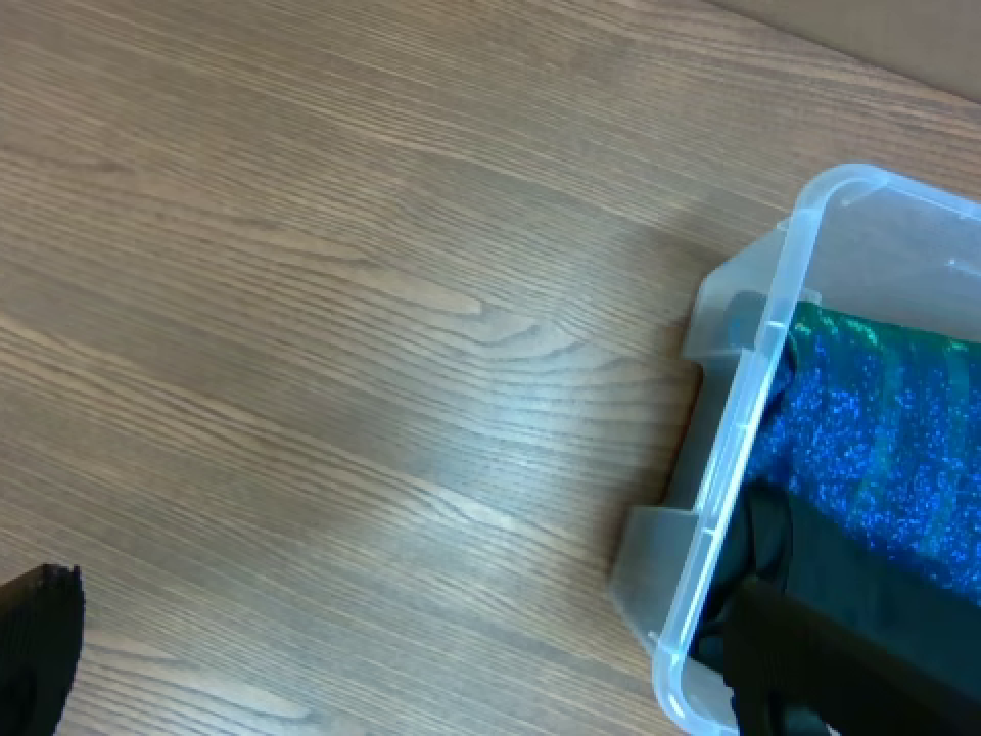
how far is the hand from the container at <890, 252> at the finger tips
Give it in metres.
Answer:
0.386
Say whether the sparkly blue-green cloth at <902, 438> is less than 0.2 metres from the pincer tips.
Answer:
nope
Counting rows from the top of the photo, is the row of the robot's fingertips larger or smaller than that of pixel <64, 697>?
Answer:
smaller
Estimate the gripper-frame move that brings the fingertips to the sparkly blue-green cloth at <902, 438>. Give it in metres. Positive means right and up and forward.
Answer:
[0.287, -0.129, 0.252]
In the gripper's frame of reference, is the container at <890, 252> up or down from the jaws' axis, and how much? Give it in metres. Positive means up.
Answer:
-0.027
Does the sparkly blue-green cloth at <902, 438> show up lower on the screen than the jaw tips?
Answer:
nope
